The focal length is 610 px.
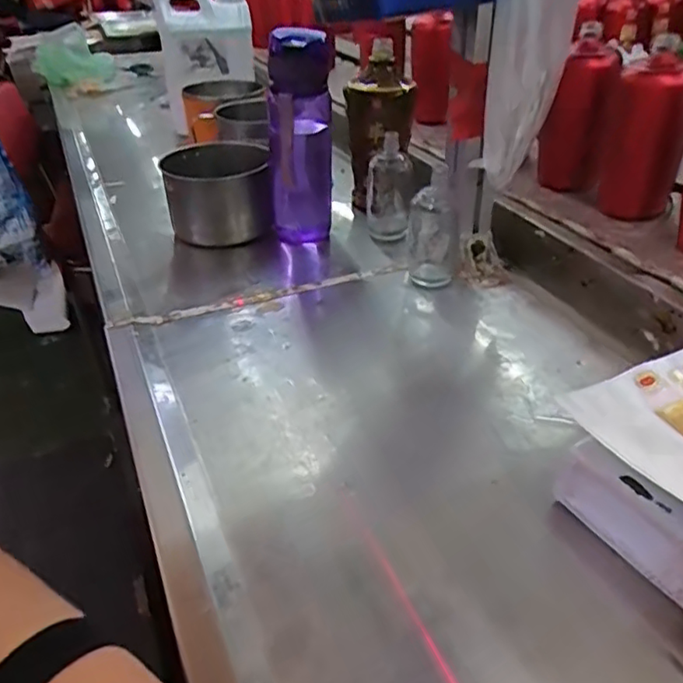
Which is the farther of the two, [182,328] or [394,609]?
[182,328]

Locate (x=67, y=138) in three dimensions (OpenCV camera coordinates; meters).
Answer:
(-0.611, -0.451, 1.361)

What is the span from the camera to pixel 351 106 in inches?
30.07

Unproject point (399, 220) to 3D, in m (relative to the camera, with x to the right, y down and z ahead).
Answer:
(0.071, -0.148, 0.748)

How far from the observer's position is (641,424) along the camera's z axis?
0.378m

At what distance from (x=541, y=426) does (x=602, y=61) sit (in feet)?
1.548

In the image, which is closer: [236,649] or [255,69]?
[236,649]

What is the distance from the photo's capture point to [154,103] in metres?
1.151

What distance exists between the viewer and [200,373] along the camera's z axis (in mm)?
533

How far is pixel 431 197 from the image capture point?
623mm

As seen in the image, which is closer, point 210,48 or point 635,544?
point 635,544

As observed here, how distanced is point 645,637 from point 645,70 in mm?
568

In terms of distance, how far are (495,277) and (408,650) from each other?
42.8 cm

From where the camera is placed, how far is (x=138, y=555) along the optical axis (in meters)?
0.801

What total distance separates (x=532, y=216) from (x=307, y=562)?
478 millimetres

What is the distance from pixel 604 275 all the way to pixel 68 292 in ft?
4.295

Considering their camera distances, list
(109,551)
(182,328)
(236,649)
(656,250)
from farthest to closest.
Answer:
1. (109,551)
2. (656,250)
3. (182,328)
4. (236,649)

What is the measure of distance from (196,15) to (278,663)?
915mm

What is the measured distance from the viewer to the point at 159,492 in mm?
423

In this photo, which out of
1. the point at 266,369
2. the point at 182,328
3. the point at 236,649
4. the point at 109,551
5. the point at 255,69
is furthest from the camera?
the point at 255,69

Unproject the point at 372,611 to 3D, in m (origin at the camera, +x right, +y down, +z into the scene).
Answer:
(0.017, 0.149, 0.339)

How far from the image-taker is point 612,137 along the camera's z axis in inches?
27.39

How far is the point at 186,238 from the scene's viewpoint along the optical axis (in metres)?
0.727
